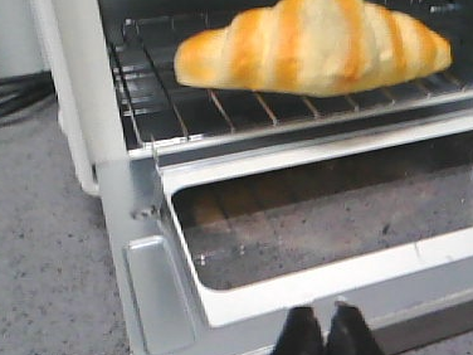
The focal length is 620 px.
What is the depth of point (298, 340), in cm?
9.6
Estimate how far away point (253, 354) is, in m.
0.236
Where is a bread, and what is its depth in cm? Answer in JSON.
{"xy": [322, 43], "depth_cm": 31.3}
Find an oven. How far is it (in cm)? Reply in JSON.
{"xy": [440, 203], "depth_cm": 38.1}
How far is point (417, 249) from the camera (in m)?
0.290
